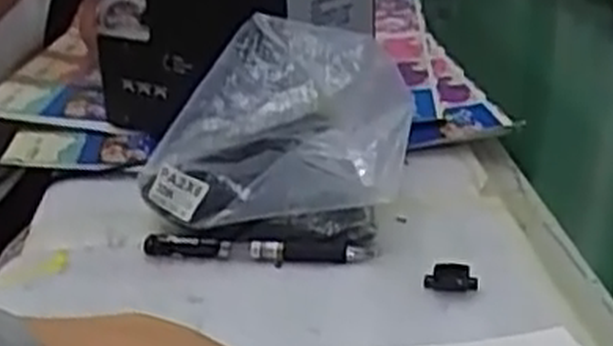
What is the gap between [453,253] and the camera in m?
0.55

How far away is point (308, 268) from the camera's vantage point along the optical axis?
1.847ft

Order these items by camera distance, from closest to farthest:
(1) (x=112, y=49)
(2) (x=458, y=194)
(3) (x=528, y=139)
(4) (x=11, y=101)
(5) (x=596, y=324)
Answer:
1. (5) (x=596, y=324)
2. (2) (x=458, y=194)
3. (1) (x=112, y=49)
4. (4) (x=11, y=101)
5. (3) (x=528, y=139)

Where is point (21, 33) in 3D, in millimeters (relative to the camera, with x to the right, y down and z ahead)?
(-317, -155, 1098)

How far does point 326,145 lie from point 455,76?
0.35m

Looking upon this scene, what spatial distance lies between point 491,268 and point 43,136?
1.342 feet

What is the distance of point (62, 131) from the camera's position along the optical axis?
790mm

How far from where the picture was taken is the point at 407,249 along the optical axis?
57.1 cm

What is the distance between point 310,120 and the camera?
23.38 inches

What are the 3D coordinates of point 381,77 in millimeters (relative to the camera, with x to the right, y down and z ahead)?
(47, -60, 602)

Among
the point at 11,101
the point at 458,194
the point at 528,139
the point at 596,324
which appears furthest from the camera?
the point at 528,139

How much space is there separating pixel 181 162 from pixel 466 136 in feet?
0.84

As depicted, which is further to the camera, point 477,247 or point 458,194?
point 458,194

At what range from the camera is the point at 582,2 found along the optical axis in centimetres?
144.9

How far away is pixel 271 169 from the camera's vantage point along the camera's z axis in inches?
23.22

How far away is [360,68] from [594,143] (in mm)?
595

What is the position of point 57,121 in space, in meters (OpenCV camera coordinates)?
(-0.203, -0.042, 0.802)

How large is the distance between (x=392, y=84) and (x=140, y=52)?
23.9cm

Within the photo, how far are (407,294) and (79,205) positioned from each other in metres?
0.26

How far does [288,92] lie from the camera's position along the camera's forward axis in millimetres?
601

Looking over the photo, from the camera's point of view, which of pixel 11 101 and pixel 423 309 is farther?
pixel 11 101

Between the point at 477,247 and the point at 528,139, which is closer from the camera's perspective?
the point at 477,247

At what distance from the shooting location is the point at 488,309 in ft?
1.66
